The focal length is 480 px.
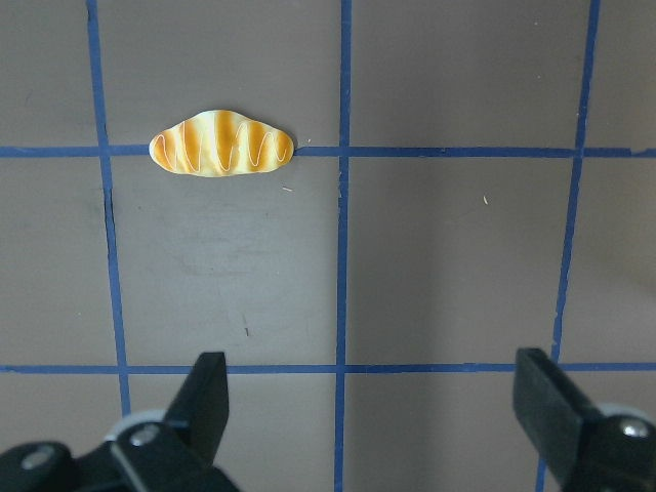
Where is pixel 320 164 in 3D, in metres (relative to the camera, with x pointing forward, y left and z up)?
(0.480, 0.016, 0.080)

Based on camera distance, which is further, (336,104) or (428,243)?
(428,243)

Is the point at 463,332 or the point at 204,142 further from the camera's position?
the point at 463,332

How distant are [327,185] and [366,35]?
147mm

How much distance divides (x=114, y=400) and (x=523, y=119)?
1.726 feet

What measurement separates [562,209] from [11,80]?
1.834 ft

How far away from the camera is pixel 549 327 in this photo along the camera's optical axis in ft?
1.714

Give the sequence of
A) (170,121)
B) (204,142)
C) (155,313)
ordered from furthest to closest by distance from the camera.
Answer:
(155,313) > (170,121) > (204,142)

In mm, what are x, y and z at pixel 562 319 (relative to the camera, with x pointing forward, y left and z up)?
(521, -245, -81)

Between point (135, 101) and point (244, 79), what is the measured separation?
10.8 cm

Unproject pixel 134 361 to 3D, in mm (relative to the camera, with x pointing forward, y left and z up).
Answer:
(521, 219, -127)

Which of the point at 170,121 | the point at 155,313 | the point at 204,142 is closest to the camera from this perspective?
the point at 204,142

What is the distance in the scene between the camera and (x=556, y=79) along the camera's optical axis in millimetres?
467

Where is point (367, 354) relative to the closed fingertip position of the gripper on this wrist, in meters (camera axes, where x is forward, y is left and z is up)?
(0.366, -0.022, -0.081)

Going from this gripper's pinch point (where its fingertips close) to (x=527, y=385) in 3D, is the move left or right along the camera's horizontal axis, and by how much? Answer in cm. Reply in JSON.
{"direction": "right", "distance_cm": 4.2}

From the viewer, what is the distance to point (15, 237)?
489mm

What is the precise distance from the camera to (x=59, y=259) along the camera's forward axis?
0.495 meters

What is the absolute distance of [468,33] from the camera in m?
0.457

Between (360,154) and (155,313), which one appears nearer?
(360,154)

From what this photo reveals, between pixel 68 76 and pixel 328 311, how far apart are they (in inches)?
13.57

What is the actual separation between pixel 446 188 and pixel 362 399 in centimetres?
25.0

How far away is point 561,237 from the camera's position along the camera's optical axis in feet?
1.644

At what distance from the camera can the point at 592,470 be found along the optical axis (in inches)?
3.14

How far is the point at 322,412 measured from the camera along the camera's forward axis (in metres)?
0.538

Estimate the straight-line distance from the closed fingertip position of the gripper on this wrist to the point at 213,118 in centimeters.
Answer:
34.6

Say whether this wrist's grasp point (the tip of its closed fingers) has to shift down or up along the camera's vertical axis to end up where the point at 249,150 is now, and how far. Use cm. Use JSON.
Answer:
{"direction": "up", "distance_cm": 12.6}

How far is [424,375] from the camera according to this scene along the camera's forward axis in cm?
53.2
